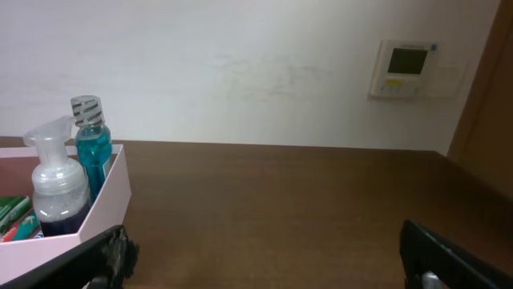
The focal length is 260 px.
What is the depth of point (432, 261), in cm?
7.4
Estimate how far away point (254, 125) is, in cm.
63.0
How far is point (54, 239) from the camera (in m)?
0.23
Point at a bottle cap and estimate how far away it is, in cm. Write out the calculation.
Location: (86, 103)
Edge pixels: (84, 96), (90, 125)
Size in pixels = √((90 − 84)² + (125 − 96)²) = 30 px
True size ≈ 3.5 cm
Depth = focal length × true size / size in pixels = 260 × 3.5 / 30 = 30.3 cm
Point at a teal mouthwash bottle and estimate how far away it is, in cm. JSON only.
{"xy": [93, 141], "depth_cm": 31.3}
